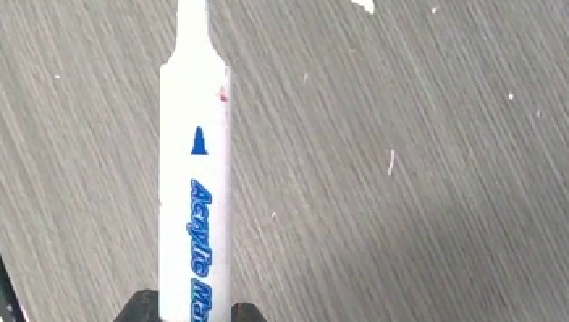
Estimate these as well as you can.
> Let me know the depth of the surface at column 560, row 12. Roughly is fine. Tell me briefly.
Its depth is about 281 mm.
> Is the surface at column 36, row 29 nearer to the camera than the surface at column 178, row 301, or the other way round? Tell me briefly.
The surface at column 178, row 301, it seems.
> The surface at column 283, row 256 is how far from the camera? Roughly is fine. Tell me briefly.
The camera is 289 mm from the surface at column 283, row 256.
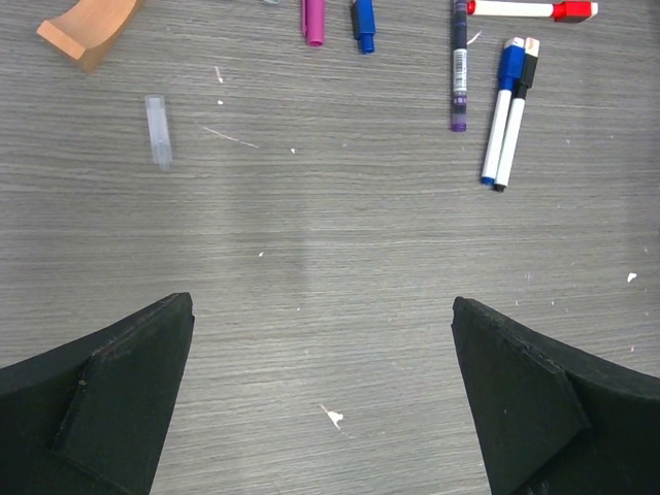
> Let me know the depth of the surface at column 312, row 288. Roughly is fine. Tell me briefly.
Its depth is about 309 mm.
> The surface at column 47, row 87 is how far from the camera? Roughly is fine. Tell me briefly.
The camera is 263 mm from the surface at column 47, row 87.
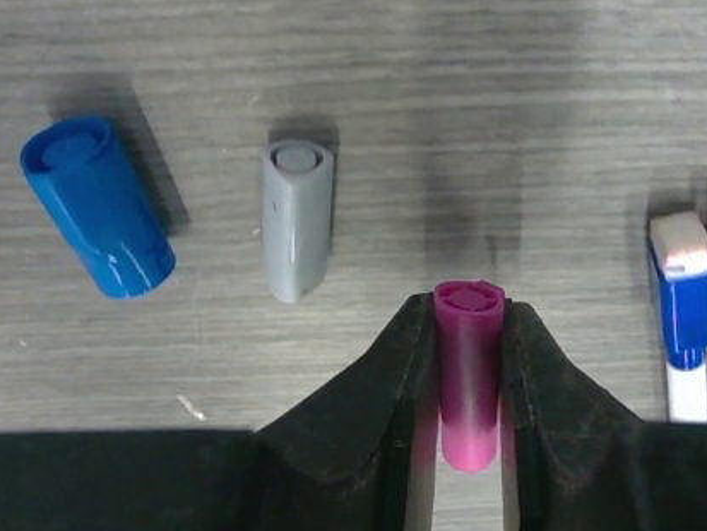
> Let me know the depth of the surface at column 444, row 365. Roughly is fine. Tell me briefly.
Its depth is about 131 mm.
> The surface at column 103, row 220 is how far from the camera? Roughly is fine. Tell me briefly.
The camera is 132 mm from the surface at column 103, row 220.
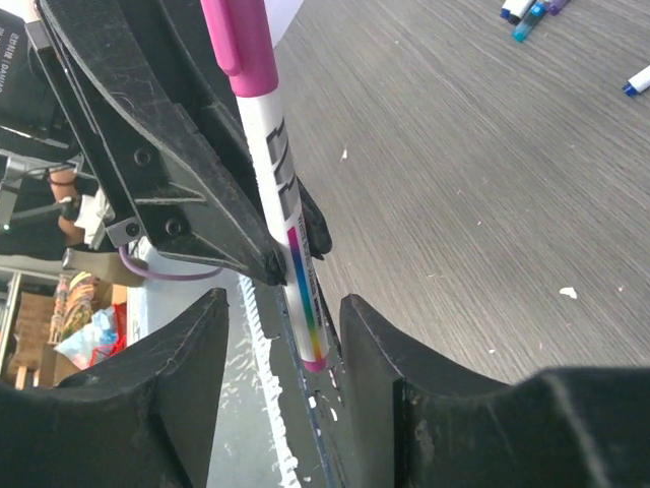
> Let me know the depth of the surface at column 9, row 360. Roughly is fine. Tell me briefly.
Its depth is about 3208 mm.
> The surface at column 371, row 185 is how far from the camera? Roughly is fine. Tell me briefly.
The camera is 447 mm from the surface at column 371, row 185.
